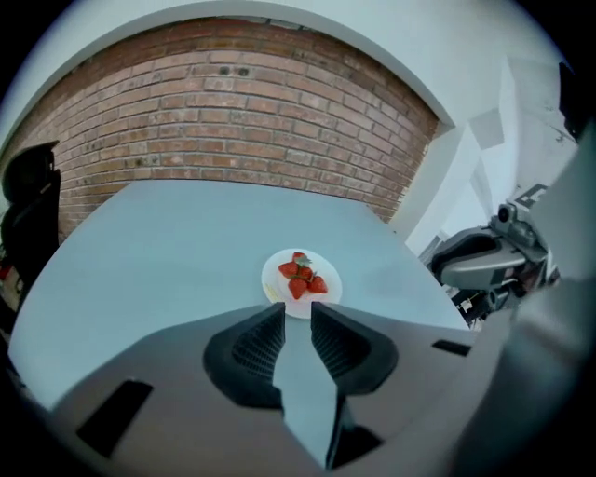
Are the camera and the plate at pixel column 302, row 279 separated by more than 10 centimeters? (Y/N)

Y

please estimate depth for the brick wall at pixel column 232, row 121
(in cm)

41.0 centimeters or so.

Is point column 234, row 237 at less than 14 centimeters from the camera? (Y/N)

N

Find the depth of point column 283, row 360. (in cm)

Roughly 15.1 centimeters.

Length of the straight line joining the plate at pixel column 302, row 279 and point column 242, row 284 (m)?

I'd say 0.103 meters.

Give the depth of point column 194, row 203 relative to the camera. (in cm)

Close to 37.4 centimeters.

